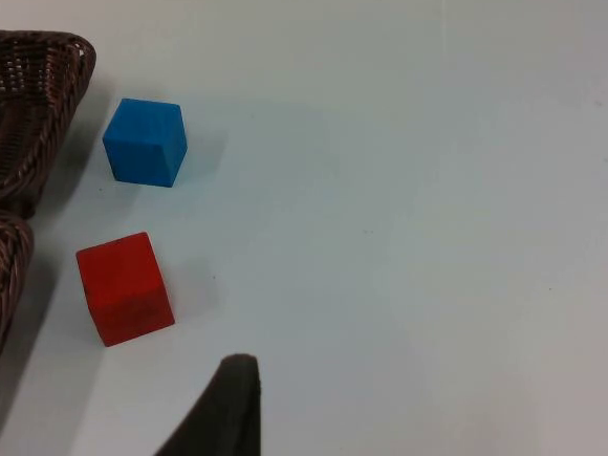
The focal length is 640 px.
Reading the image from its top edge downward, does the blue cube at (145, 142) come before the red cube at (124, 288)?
yes
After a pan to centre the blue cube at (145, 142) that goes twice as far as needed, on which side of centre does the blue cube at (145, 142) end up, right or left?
right
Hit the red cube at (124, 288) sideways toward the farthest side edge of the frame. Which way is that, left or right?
right
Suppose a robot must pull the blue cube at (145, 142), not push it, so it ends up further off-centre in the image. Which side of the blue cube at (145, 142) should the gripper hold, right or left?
left
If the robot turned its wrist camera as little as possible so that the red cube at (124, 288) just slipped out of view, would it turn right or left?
right
